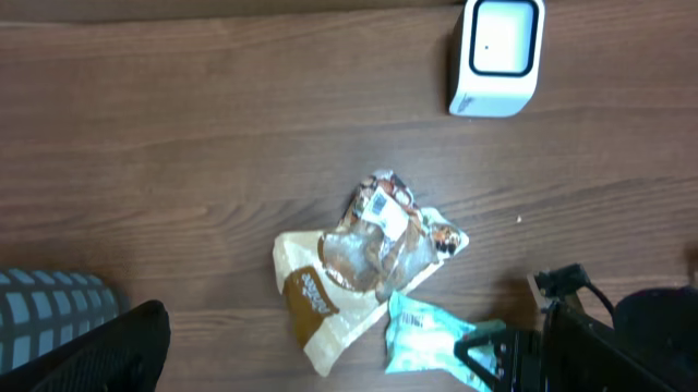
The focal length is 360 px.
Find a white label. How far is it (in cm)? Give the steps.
Pixel: (384, 212)
Edges: (369, 201), (405, 227)
Span in pixels = sqrt((405 - 369)^2 + (227 - 201)^2) = 44 px
True span: about 4.9 cm
Depth = focal length * true span / span in pixels = 360 * 4.9 / 44 = 40.1 cm
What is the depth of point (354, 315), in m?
0.381
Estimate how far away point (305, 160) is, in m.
0.440
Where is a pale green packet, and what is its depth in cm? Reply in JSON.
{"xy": [425, 331], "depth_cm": 38.1}
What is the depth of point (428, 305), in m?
0.401
